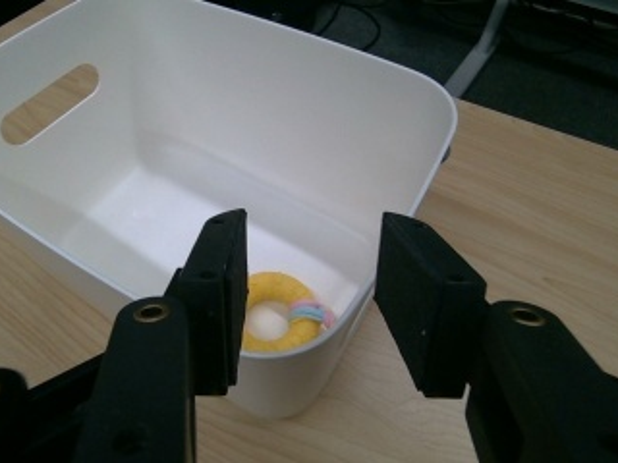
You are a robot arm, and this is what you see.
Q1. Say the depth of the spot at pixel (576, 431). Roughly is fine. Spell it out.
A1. Two inches

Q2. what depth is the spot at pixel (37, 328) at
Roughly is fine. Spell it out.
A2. Eleven inches

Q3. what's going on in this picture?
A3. a black two-fingered gripper is over a white plastic bin on a wooden table, with a yellow ring-shaped item lying inside the bin.

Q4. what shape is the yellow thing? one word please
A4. ring

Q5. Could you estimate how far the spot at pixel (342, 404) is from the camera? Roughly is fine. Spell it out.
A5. Eleven inches

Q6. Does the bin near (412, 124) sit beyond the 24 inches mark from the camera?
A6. Nope

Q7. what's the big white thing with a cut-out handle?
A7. it's an open plastic storage bin.

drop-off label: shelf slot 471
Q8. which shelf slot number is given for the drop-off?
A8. the drop-off is shelf slot 471.

